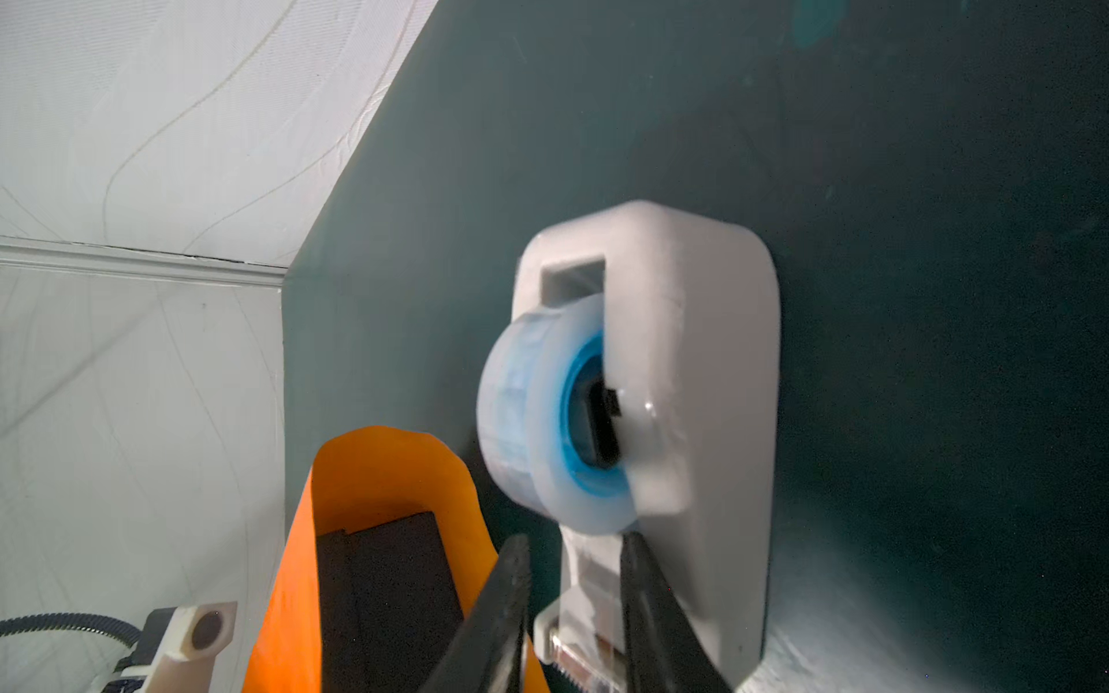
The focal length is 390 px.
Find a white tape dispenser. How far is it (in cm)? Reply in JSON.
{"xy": [629, 391], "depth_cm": 8.2}
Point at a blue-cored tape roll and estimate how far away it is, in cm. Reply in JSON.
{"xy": [544, 352], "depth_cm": 8.2}
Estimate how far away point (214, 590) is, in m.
0.593
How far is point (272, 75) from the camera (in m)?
0.330
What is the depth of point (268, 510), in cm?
64.9
